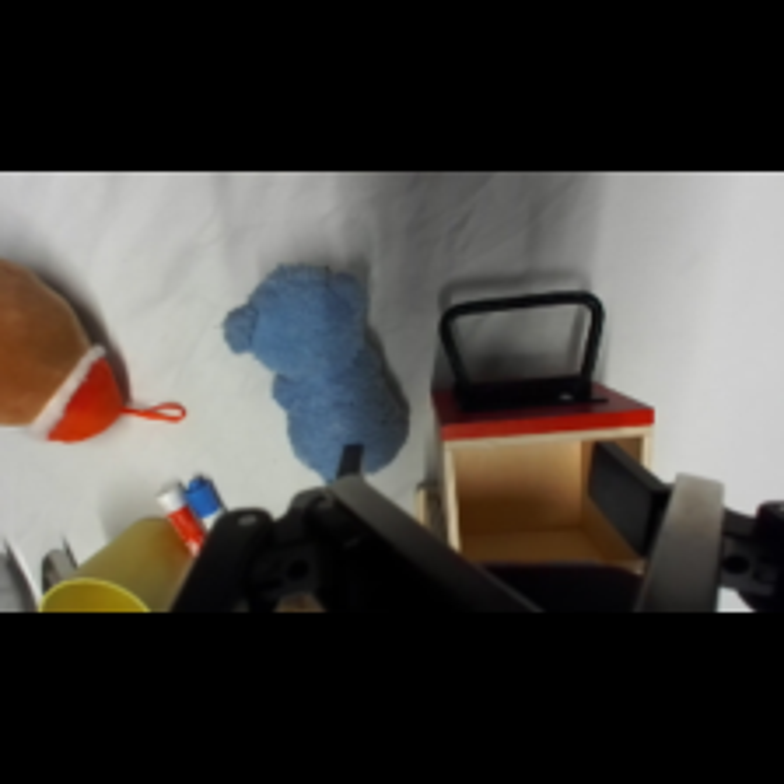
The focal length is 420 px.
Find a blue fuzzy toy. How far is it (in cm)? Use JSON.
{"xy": [306, 323], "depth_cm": 23.3}
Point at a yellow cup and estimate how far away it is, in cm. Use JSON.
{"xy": [148, 565], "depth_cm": 30.5}
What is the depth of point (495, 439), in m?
0.234
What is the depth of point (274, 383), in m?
0.280
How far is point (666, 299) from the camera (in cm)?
29.3
